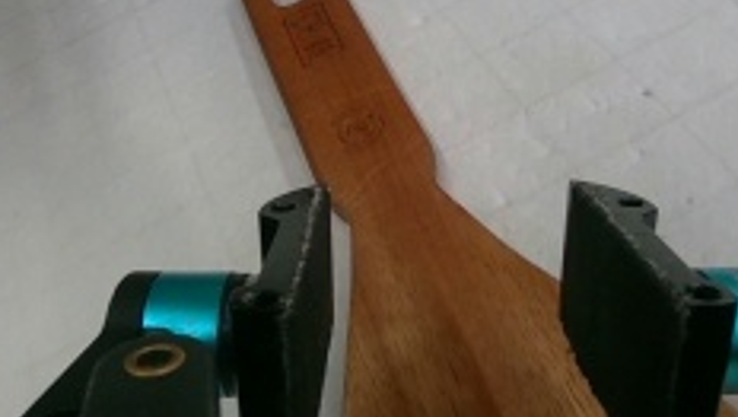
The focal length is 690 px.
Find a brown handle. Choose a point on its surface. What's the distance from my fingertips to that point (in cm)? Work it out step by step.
Where the fingertips would meet: at (434, 255), depth ≈ 11.2 cm
Brown handle: at (367, 144), depth ≈ 15.1 cm
Forward = object depth - fingertip depth = 15.1 - 11.2 = 3.9 cm
Right of the fingertips ≈ -1.1 cm
Down from the fingertips ≈ -2.2 cm
Distance = sqrt(forward^2 + right^2 + down^2) = sqrt(3.9^2 + (-1.1)^2 + (-2.2)^2) = 4.6 cm
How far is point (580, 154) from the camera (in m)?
0.143
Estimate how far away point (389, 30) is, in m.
0.175
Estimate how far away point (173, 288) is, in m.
0.075
